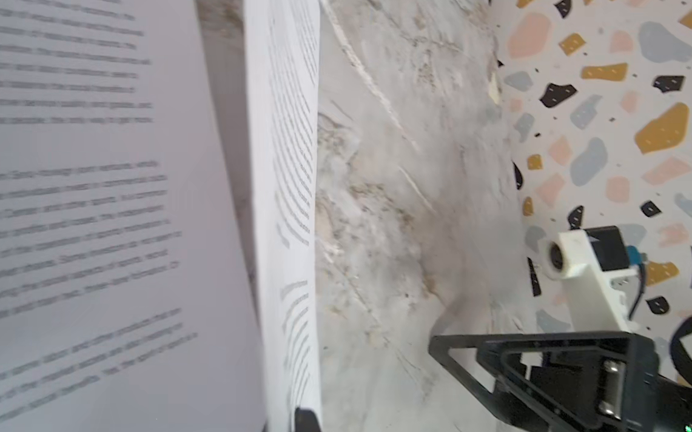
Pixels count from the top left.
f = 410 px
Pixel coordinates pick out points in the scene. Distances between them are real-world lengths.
The distance from the point at (73,181) to the point at (412,289) is 261 mm.
The real-world distance between the point at (481,249) and the point at (689,175) is approximately 287 mm.
Of the point at (43,8) and the point at (412,289), the one nearer the lens is the point at (43,8).
The distance from the camera to the point at (646,62) is 561 mm.
In the comparison between the point at (481,249) and the point at (73,181), the closer to the camera is the point at (73,181).
